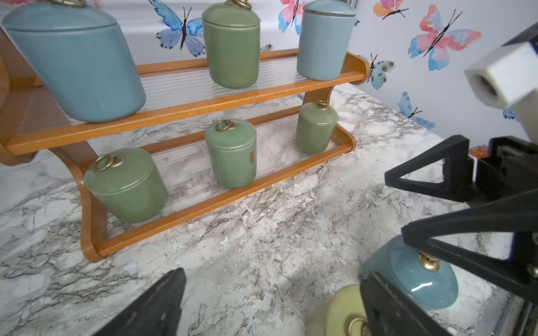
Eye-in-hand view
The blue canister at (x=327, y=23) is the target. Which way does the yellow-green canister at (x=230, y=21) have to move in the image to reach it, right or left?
Right.
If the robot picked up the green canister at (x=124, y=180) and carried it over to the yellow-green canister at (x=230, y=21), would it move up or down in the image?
Up.
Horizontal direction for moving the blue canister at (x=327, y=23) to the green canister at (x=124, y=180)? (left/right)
Left.
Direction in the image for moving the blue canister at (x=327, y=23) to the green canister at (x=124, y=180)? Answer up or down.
Down.
